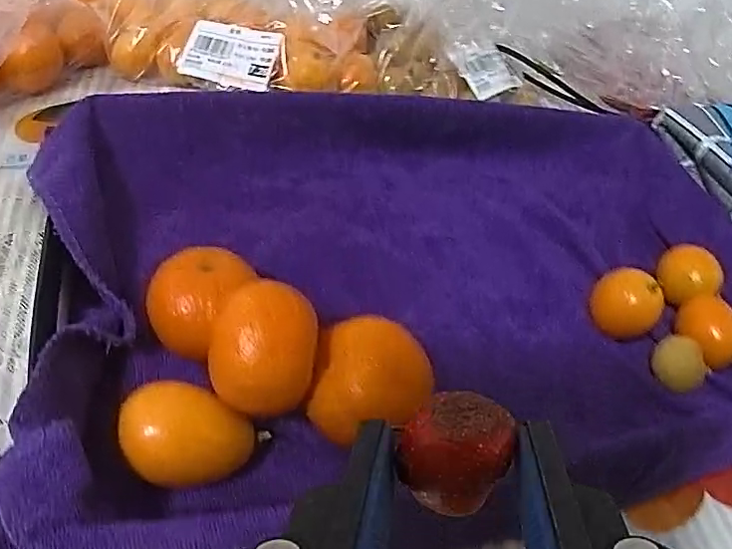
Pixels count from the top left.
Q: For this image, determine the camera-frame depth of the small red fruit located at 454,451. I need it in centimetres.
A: ~11.1 cm
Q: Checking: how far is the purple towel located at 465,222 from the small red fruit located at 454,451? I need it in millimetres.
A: ~200 mm
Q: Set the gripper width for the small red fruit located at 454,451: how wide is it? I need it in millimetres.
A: ~20 mm
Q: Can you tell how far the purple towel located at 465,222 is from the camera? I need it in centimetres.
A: ~30.1 cm
